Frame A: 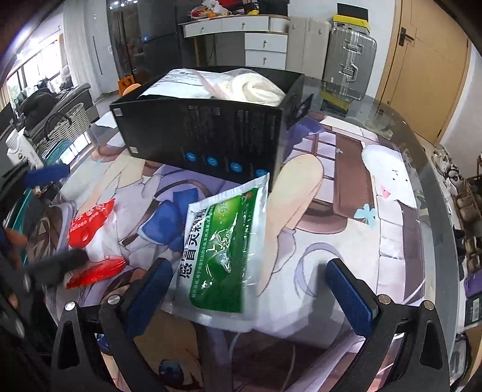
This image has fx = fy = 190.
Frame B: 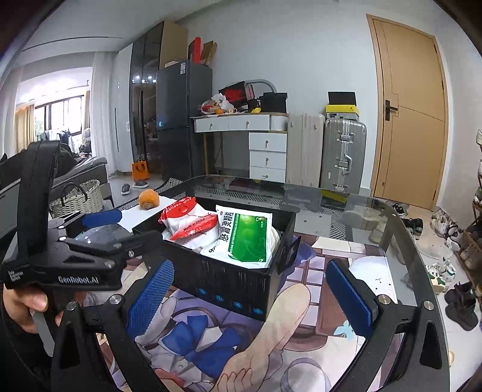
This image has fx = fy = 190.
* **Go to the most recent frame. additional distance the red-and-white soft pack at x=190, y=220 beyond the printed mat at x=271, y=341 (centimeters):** 7.0
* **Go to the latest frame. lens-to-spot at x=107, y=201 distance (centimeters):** 139.9
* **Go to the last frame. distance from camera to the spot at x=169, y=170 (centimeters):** 191.1
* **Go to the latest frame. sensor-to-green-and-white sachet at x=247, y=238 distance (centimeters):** 19.7
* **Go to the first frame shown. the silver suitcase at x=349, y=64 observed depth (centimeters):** 84.0
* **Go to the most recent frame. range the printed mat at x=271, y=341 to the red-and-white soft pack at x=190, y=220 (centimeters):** 15.6
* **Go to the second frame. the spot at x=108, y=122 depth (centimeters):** 222.9
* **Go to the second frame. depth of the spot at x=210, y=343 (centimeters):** 13.4
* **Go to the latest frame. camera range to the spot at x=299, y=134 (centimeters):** 132.0
